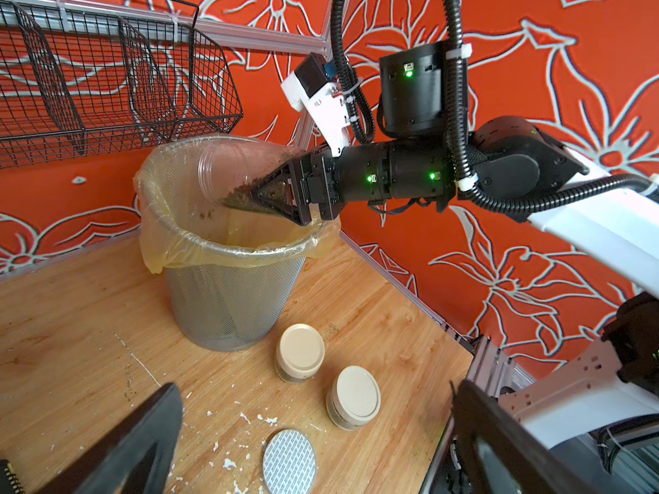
From this photo, how wide is the jar at pixel (353, 394)?
Answer:
9.5 cm
